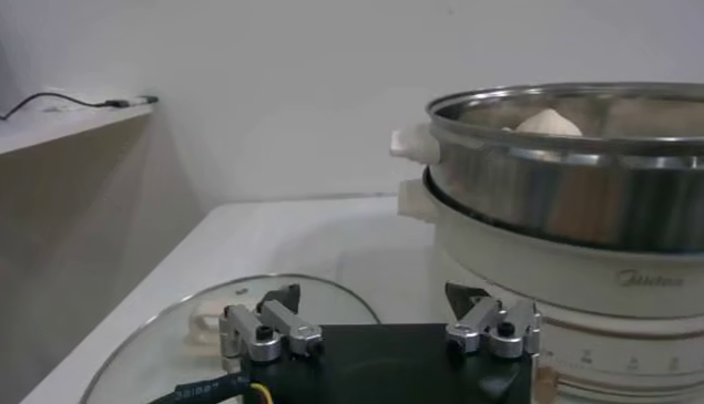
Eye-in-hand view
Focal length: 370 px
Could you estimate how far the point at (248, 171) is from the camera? 724 millimeters
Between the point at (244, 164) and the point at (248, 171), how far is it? 15 millimeters
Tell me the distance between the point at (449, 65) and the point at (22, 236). 967 millimeters
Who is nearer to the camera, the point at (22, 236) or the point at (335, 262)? the point at (335, 262)
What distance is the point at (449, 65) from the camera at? 628 millimeters
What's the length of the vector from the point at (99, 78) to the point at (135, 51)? 92 millimeters
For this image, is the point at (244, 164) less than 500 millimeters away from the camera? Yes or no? no
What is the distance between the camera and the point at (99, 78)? 671 millimeters
